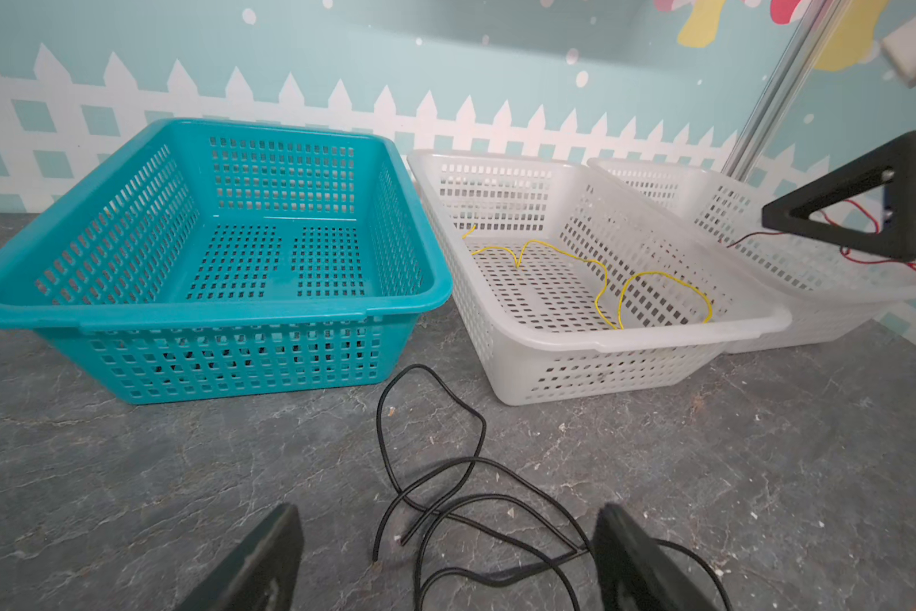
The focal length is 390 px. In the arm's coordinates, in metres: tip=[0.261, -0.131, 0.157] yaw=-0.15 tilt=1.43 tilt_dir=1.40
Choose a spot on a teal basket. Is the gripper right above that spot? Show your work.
Teal basket: pixel (237, 265)
Going straight down, the gripper lands: below the image
Gap right in the image ≈ -0.202 m
Gap up in the image ≈ 0.321 m
Image right, in the arm's axes = (cos(yaw), sin(yaw)) = (cos(-0.15), sin(-0.15)) = (0.989, -0.149)
Image up, in the arm's axes = (-sin(yaw), cos(yaw)) = (0.149, 0.989)
Move = gap right · image right + gap up · image up = -0.202 · (0.989, -0.149) + 0.321 · (0.149, 0.989) = (-0.152, 0.348) m
Target = tip + move = (0.261, -0.131) + (-0.152, 0.348) = (0.109, 0.217) m
Distance to move = √((-0.152)² + 0.348²) = 0.380 m
Lined up (within 0.02 m)? 0.380 ≥ 0.02, so no
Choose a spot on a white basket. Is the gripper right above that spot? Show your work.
White basket: pixel (551, 351)
Going straight down, the gripper lands: below the image
Gap right in the image ≈ 0.081 m
Gap up in the image ≈ 0.142 m
Image right, in the arm's axes = (cos(yaw), sin(yaw)) = (cos(-0.15), sin(-0.15)) = (0.989, -0.149)
Image up, in the arm's axes = (-sin(yaw), cos(yaw)) = (0.149, 0.989)
Move = gap right · image right + gap up · image up = 0.081 · (0.989, -0.149) + 0.142 · (0.149, 0.989) = (0.101, 0.128) m
Target = tip + move = (0.261, -0.131) + (0.101, 0.128) = (0.362, -0.003) m
Distance to move = √(0.101² + 0.128²) = 0.163 m
Lined up (within 0.02 m)? 0.163 ≥ 0.02, so no
